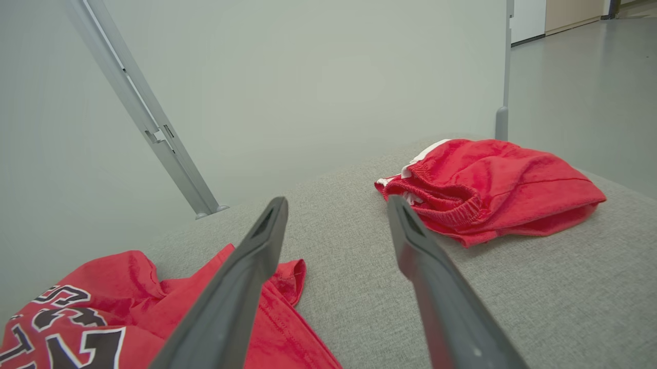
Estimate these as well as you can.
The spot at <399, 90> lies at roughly 709mm from the camera.
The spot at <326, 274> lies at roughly 245mm from the camera.
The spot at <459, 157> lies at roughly 317mm from the camera.
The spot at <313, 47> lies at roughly 623mm from the camera.
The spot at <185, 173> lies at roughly 694mm from the camera.
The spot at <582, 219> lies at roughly 221mm from the camera.
